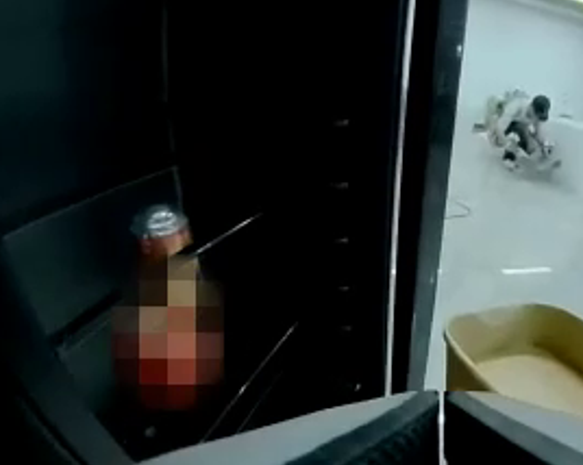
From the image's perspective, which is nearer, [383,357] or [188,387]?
[188,387]

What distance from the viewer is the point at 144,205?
0.413 m

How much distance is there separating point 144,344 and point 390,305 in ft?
0.950

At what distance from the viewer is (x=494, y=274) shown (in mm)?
1199

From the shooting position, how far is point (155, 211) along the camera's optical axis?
1.111 ft

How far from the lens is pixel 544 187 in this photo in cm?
214.7

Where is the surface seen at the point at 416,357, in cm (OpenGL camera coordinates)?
(17.2, -18.8, -44.2)

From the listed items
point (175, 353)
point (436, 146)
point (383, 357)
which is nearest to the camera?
point (175, 353)

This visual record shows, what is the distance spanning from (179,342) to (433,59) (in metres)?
0.334

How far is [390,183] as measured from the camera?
1.122 feet

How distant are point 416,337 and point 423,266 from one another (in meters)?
0.120

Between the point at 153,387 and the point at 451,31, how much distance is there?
404mm

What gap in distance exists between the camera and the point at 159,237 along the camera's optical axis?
32.8cm

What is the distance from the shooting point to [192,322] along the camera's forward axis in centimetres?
28.5

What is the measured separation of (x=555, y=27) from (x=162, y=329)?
558.3 cm

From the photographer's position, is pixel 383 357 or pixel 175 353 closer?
pixel 175 353

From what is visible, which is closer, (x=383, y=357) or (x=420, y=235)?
(x=420, y=235)

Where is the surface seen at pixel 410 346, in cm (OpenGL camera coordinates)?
(15.6, -16.3, -42.7)

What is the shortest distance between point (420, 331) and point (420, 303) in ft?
0.177

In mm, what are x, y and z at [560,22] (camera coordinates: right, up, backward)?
(3502, 3194, -3136)

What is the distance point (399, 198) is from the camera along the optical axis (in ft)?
1.158

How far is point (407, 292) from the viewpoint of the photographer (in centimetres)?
39.3

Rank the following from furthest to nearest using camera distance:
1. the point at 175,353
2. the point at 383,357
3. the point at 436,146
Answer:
the point at 383,357 → the point at 436,146 → the point at 175,353
